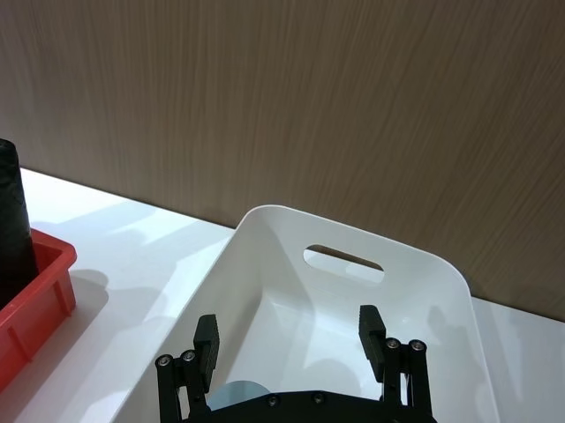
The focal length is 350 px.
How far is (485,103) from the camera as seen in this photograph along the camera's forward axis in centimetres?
30.7

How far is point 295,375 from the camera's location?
318 millimetres

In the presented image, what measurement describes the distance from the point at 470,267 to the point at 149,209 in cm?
41.1

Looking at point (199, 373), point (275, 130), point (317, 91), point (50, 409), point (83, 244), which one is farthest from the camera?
point (83, 244)

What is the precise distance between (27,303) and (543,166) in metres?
0.454

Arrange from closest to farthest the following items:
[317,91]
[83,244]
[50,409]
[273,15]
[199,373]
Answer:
[199,373]
[50,409]
[273,15]
[317,91]
[83,244]

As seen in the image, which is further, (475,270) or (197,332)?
(475,270)

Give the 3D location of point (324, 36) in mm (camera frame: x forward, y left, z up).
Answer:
(306, -38, 156)

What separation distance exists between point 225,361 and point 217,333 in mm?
179

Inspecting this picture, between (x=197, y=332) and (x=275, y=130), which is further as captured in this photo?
(x=275, y=130)

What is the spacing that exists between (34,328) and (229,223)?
0.237m

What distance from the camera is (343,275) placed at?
1.132ft

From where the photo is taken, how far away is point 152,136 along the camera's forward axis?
0.407 metres

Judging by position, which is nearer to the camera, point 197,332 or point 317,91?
point 197,332

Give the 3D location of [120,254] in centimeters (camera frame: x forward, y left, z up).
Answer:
(39.4, 18.3, -4.8)

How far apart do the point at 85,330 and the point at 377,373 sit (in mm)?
286

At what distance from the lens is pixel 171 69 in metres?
0.354

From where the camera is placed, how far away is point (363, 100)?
0.330 m

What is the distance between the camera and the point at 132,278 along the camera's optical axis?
0.370m

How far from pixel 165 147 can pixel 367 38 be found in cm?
25.1

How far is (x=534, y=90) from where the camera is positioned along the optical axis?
0.958ft

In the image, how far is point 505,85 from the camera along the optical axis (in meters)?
0.295

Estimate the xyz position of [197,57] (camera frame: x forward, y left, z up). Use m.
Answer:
(0.342, 0.083, 0.153)
